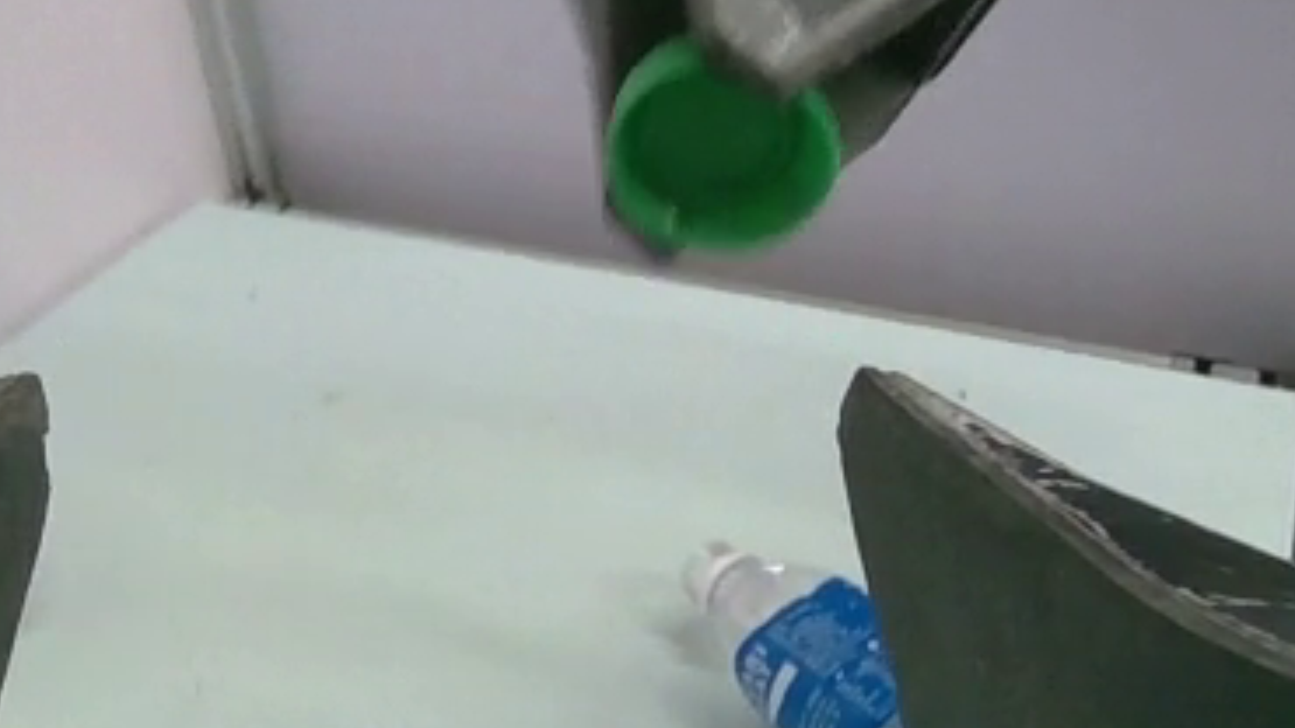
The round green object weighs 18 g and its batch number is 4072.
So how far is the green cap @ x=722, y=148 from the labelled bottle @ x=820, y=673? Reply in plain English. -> That's roughly 34.7 cm.
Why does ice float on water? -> Ice floats because it is less dense than liquid water.
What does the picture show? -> A plastic bottle with a blue label lies on a pale surface between dark gripper fingers, with a round green cap-like object held above it near the back wall.
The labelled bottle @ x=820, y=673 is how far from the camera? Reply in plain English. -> The labelled bottle @ x=820, y=673 sits about 48.3 cm away.
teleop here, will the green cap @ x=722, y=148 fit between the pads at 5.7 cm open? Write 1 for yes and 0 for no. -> 1
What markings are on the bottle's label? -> White lettering
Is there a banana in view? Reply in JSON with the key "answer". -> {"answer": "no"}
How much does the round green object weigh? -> 18 g
